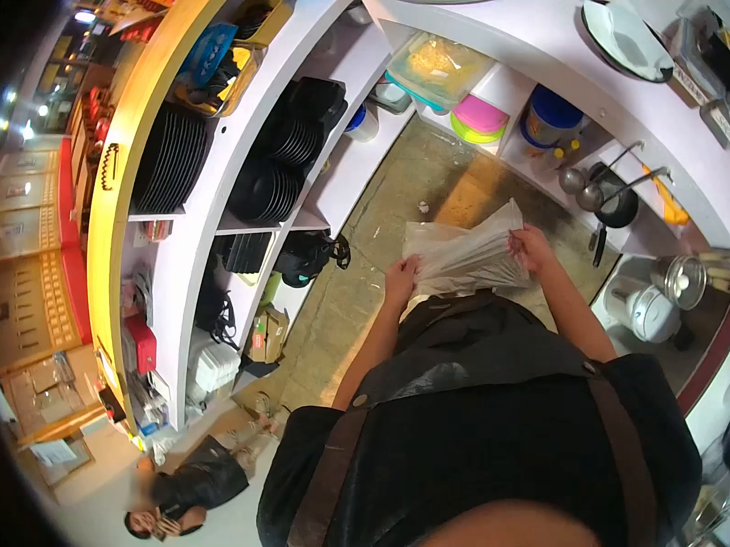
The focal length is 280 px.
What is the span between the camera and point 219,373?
104.4cm

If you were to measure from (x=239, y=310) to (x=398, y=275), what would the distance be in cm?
83.1

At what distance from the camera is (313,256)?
3.976 ft

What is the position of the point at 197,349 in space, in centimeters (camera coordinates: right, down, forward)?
(-74.2, 33.0, 103.7)

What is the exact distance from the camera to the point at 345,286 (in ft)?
4.751

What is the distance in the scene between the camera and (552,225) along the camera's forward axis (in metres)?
1.036

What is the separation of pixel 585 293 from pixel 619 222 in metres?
0.395

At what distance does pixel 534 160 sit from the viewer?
930 mm

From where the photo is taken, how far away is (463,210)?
1.195 m

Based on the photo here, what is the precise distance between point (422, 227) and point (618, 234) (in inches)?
39.89

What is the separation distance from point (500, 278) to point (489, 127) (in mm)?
747

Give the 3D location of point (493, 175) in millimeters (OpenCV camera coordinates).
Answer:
(575, -450, 1125)

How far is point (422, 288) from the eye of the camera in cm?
53.2

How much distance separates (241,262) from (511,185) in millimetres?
1158

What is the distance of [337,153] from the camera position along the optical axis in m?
1.208

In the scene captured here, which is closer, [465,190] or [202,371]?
[202,371]

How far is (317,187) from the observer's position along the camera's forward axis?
4.069 ft

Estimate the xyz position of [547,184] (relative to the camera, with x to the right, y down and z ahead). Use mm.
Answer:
(755, -379, 951)

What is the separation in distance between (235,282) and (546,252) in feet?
3.500
